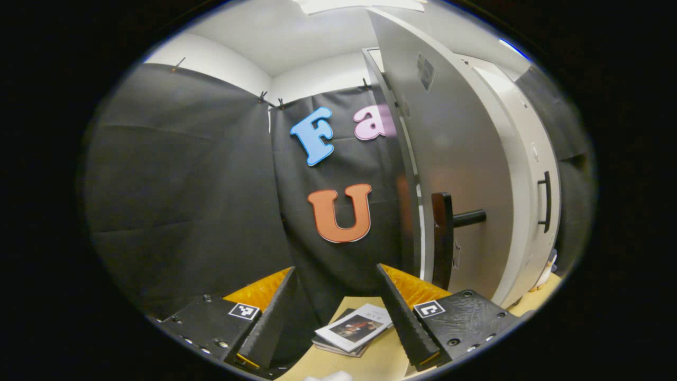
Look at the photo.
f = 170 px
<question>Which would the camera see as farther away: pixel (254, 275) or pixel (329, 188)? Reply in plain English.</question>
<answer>Between pixel (329, 188) and pixel (254, 275), the one that lies farther from the camera is pixel (329, 188).</answer>
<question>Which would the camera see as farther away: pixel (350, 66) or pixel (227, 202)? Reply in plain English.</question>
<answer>Between pixel (227, 202) and pixel (350, 66), the one that lies farther from the camera is pixel (350, 66).</answer>
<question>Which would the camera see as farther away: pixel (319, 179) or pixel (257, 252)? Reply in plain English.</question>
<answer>Between pixel (257, 252) and pixel (319, 179), the one that lies farther from the camera is pixel (319, 179).</answer>
